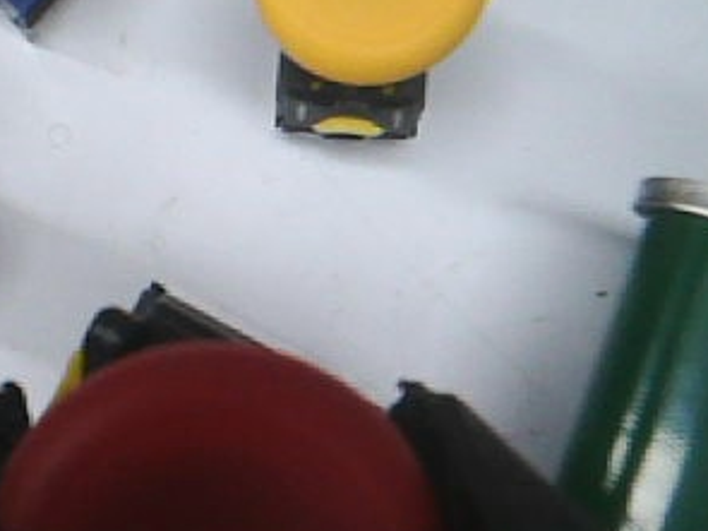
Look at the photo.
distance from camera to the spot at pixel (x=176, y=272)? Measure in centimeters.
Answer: 25.7 centimeters
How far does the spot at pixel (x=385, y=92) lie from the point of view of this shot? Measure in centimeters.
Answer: 22.2 centimeters
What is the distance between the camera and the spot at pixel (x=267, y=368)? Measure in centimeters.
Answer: 10.4 centimeters
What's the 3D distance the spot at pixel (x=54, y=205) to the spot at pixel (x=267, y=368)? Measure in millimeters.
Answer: 164 millimeters
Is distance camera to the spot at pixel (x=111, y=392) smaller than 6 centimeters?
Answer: no
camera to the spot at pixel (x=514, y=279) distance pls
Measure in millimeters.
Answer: 260 millimeters
